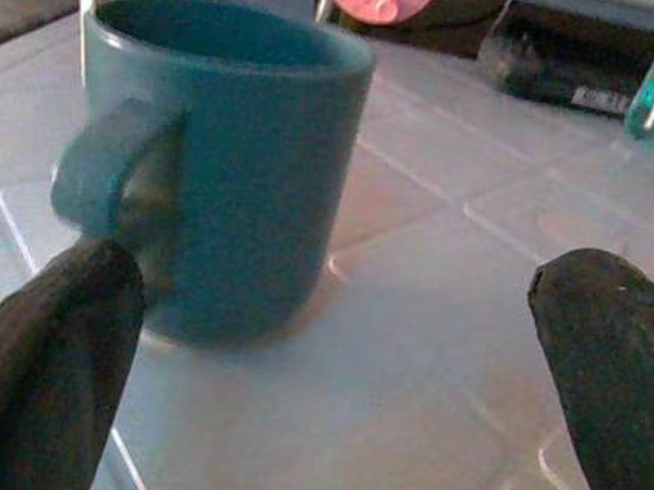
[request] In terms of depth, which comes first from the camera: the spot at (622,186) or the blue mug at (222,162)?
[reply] blue mug at (222,162)
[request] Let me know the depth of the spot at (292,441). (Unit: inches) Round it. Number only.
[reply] 6
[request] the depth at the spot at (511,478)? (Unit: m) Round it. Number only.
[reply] 0.17
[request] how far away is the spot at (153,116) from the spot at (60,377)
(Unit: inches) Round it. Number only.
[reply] 3
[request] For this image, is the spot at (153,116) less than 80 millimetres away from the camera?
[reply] no
